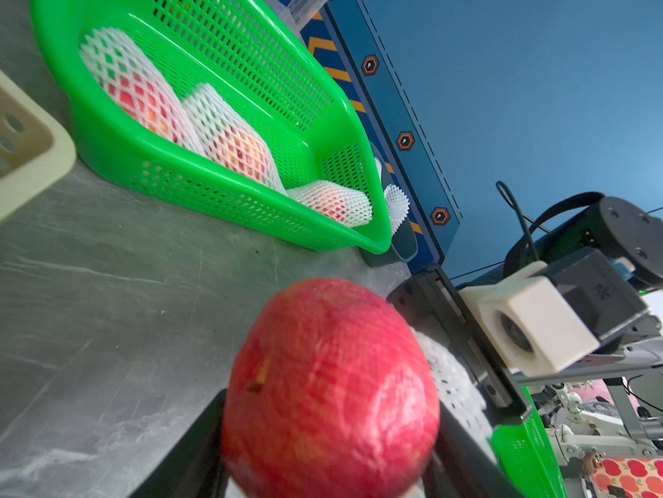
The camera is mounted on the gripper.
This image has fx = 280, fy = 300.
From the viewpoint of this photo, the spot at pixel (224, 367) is 24 cm away.
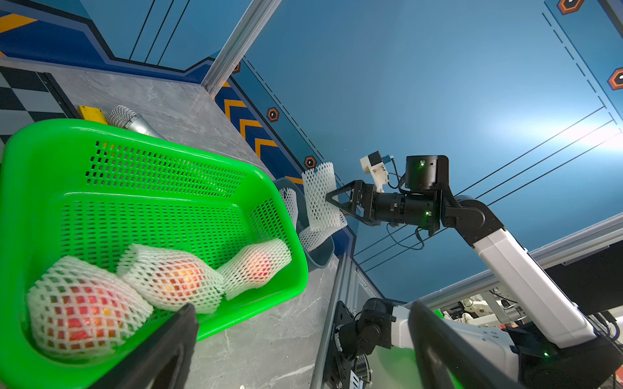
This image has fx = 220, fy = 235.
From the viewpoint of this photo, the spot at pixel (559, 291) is 33 cm away.
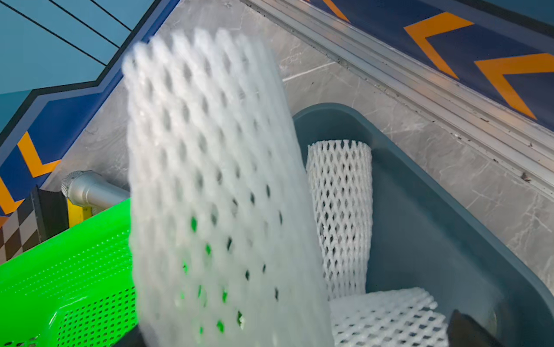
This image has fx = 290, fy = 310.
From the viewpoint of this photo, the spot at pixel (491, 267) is 19 cm away.
